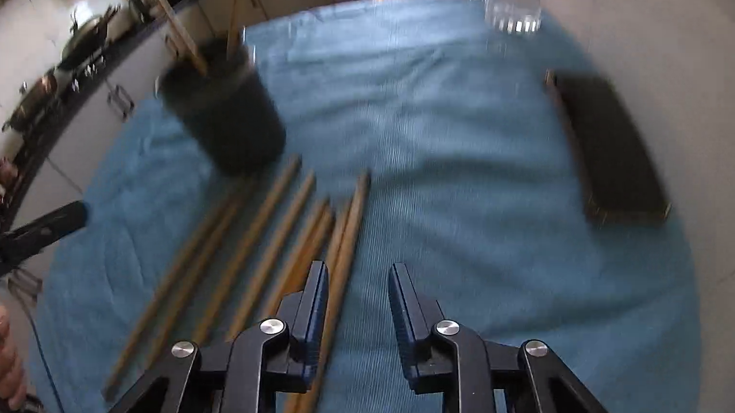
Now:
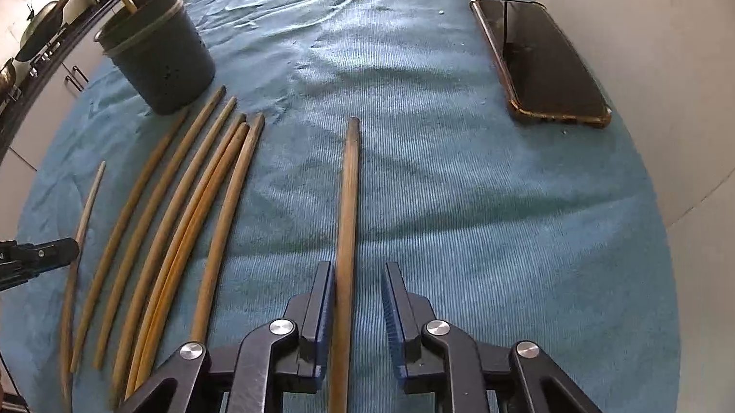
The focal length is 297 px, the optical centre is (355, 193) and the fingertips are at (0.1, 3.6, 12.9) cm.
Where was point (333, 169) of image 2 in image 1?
[427, 271]
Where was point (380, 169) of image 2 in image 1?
[472, 275]
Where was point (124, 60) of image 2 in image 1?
[192, 119]
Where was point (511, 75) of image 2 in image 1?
[587, 168]
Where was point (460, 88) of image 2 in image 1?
[542, 183]
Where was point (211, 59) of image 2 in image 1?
[283, 123]
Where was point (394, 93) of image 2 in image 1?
[481, 188]
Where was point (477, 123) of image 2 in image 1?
[557, 224]
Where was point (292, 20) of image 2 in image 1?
[365, 82]
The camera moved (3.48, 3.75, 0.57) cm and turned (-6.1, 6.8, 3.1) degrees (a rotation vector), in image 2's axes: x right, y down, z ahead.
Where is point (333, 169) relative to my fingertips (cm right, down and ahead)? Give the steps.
In image 1: (427, 271)
Lens distortion: small
Corrected for the turn = (427, 271) rotated by (6.1, -6.8, -3.1) degrees = (393, 234)
Disparity in y = 234 − 169 = 65 px
Pixels from centre = 234 − 193 = 41 px
Depth = (focal length × move down − pixels from centre × move ahead) / disparity = (297 × 3.75 − 41 × 0.57) / 65 = (1113.75 − 23.37) / 65 = 1090.38 / 65 = 16.8 cm
Right of the camera = (x − centre x) × depth / focal length = (333 − 355) × 16.8 / 297 = -1.2 cm
Down from the camera = (y − centre y) × depth / focal length = (169 − 193) × 16.8 / 297 = -1.4 cm
From the fingertips = (right, down, depth) − fingertips = (-1.2, -1.4, 16.8) − (0.1, 3.6, 12.9) = (-1.3, -5.0, 3.9) cm
Between the fingers? no
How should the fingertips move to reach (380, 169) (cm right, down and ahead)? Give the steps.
In image 1: (472, 275)
Lens distortion: too large to triangulate
Estimated depth ≈ 15.7 cm
Right of the camera = (x − centre x) × depth / focal length = (380 − 355) × 15.7 / 297 = 1.3 cm
Down from the camera = (y − centre y) × depth / focal length = (169 − 193) × 15.7 / 297 = -1.3 cm
From the fingertips = (right, down, depth) − fingertips = (1.3, -1.3, 15.7) − (0.1, 3.6, 12.9) = (1.2, -4.9, 2.8) cm
Between the fingers? no
